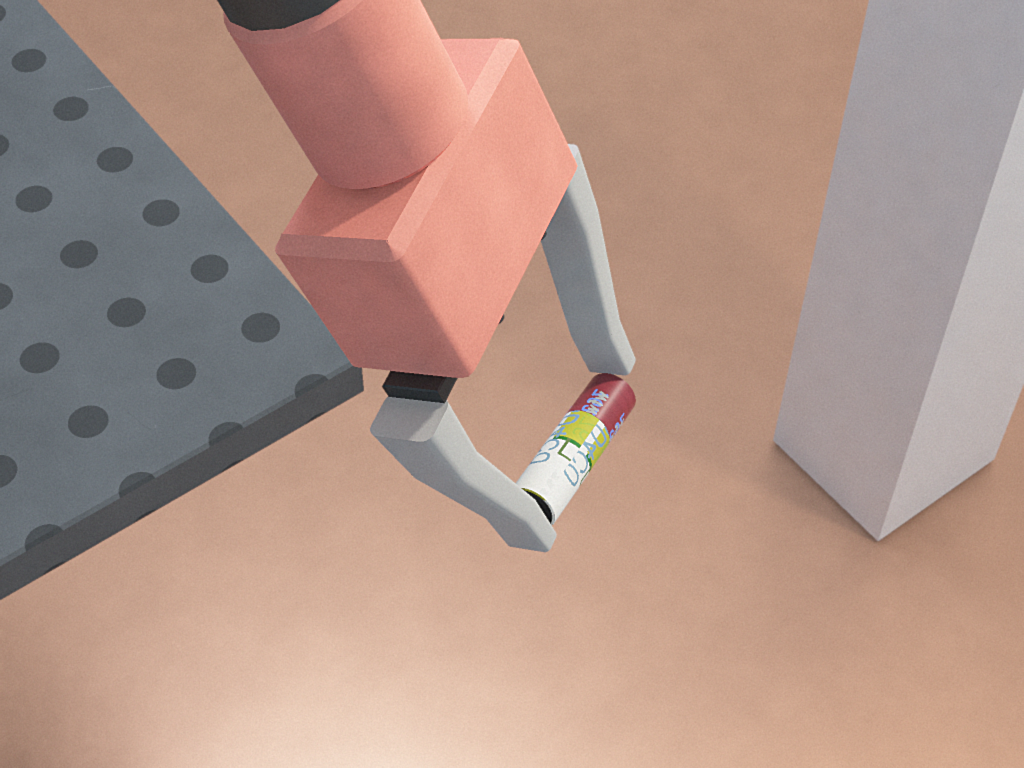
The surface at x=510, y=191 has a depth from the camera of 0.53m.
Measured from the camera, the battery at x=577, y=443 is 0.61m away.
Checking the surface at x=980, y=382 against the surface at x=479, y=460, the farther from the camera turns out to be the surface at x=980, y=382.
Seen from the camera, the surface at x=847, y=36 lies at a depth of 2.47m.
